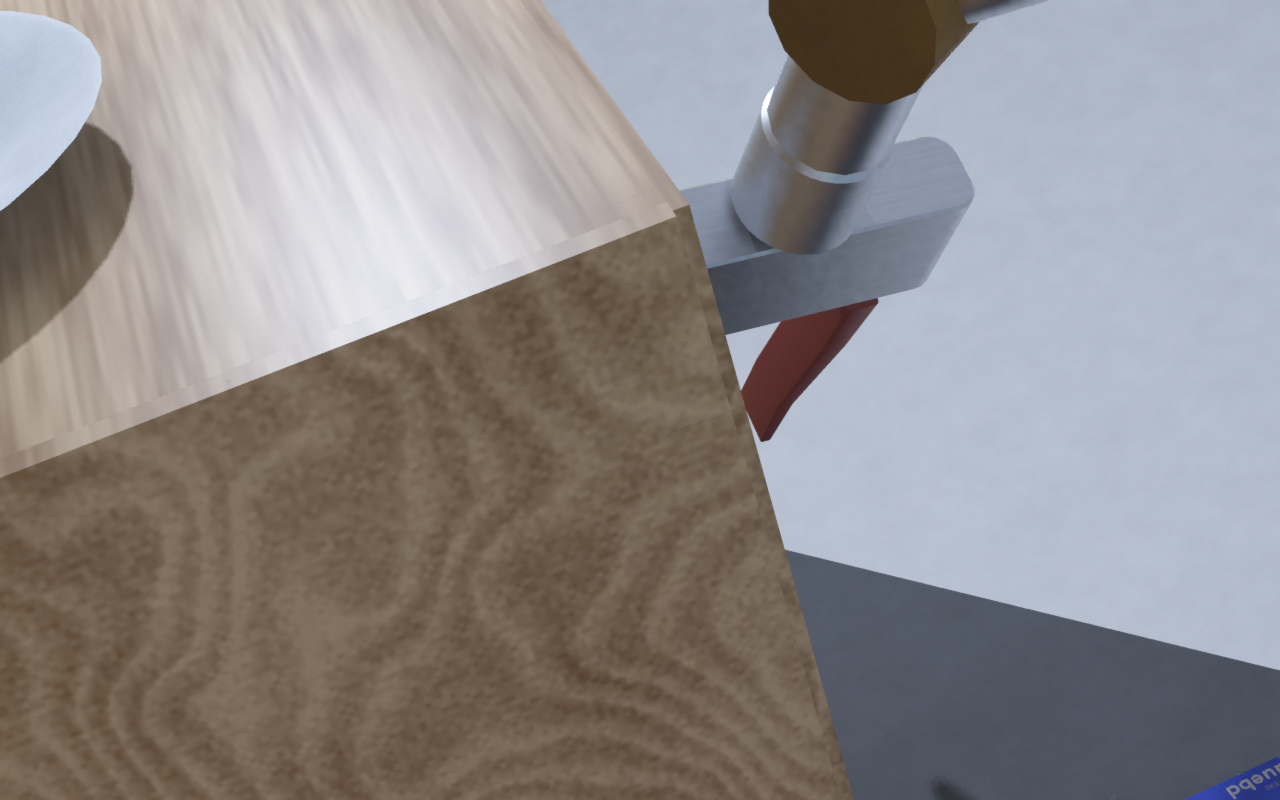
[request] If you measured from the camera, would the spot at pixel (759,427) or the spot at pixel (457,42) be closer?
[reply] spot at pixel (457,42)
[request] Work out how far the spot at pixel (1022,766) is from the camera's viewpoint. Use m. No need to be exact. Leave out the unit.
[reply] 0.86
[request] Estimate how far the spot at pixel (1022,766) lies from the spot at pixel (457,42) in the physical scene. Use m. No need to be exact. Leave out the unit.
[reply] 0.47
[request] Looking at this photo, what's the depth of the spot at pixel (763,412)? Use m. No need to be exact. Leave out the unit.
[reply] 0.84
